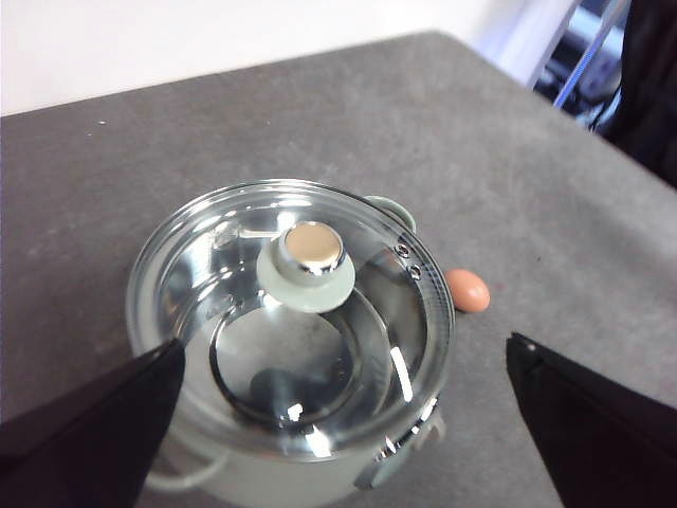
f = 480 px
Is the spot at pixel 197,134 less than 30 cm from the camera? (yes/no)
No.
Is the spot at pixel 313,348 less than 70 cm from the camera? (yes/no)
Yes.
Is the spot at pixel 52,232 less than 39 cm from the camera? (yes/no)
No.
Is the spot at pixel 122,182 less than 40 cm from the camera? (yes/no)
No.
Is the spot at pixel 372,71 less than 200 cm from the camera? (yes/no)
Yes.
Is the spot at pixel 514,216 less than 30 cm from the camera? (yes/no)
No.
